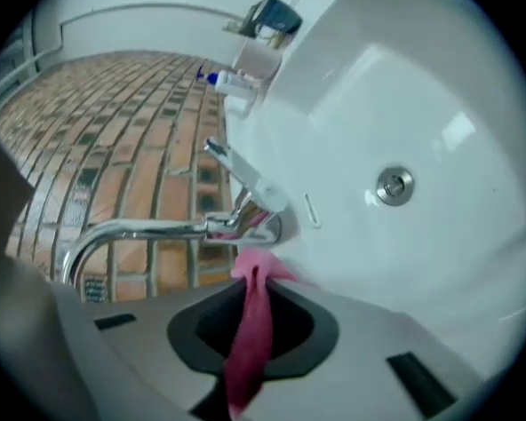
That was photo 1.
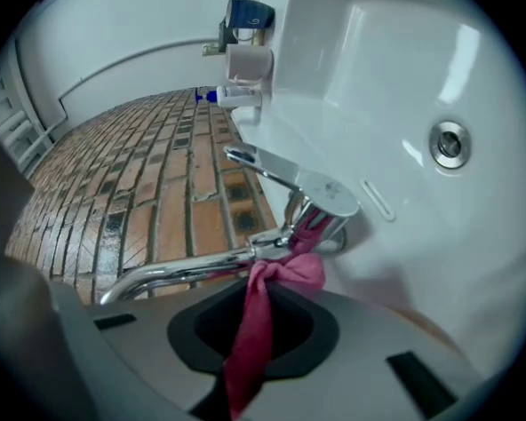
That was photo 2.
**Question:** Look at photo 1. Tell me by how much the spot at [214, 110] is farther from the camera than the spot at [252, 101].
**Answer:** 0.059 meters

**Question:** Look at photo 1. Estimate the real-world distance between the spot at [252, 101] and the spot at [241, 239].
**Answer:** 0.376 meters

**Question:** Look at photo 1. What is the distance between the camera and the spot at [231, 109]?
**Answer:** 0.368 meters

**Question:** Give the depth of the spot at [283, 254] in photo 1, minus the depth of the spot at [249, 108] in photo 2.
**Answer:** -0.170 meters

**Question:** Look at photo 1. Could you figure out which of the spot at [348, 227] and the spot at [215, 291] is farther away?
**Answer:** the spot at [348, 227]

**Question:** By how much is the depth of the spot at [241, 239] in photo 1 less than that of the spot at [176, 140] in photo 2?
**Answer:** 0.169 meters

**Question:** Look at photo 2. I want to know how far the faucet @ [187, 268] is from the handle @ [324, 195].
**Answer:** 0.126 meters

